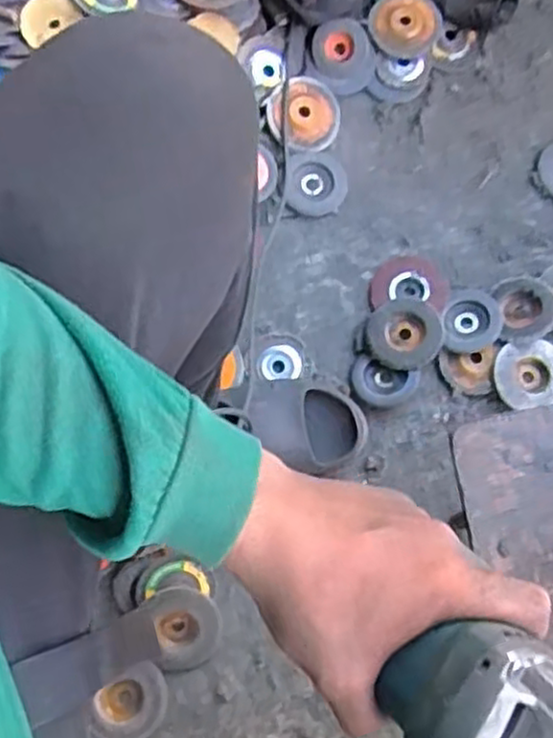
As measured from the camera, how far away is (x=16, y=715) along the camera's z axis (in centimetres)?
30.5

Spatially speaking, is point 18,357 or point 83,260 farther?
point 83,260

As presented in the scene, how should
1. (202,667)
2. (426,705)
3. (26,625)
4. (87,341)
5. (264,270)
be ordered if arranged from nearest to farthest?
1. (426,705)
2. (87,341)
3. (26,625)
4. (202,667)
5. (264,270)

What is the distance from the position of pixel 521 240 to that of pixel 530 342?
5.79 inches

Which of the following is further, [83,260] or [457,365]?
[457,365]

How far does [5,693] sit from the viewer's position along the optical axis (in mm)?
307

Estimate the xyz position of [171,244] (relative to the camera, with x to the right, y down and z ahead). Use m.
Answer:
(-0.052, -0.060, 0.374)

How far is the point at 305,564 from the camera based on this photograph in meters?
0.30

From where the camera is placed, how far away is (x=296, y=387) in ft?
2.94

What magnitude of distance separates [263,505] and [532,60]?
943 mm

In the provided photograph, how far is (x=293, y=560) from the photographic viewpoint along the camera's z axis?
300 mm

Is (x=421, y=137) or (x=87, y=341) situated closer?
(x=87, y=341)

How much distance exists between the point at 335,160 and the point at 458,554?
0.79 meters

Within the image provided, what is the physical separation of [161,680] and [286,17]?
870mm

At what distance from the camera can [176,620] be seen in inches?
32.65

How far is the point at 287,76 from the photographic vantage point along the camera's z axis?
1027mm

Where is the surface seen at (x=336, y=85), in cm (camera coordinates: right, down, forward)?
(8.4, -38.2, 103.7)

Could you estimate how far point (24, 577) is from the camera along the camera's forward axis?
13.71 inches

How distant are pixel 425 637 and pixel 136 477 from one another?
138mm

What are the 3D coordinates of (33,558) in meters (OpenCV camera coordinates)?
(-0.117, 0.092, 0.353)

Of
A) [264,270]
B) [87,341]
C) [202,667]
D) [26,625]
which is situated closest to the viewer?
[87,341]

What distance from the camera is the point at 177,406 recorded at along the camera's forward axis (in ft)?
1.02

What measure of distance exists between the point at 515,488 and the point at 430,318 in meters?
0.49
